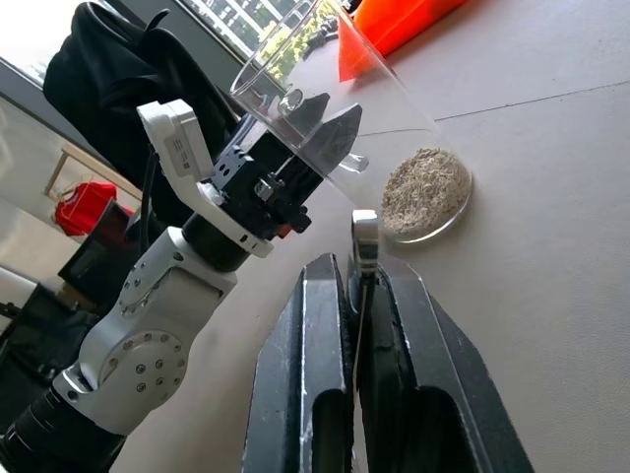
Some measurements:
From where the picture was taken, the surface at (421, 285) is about 8cm away.
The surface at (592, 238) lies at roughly 16cm from the camera.
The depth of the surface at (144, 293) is 24cm.
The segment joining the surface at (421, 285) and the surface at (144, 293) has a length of 20cm.
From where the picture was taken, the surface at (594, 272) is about 15cm away.
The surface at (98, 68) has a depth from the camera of 85cm.
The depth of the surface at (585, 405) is 13cm.
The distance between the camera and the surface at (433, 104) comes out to 31cm.
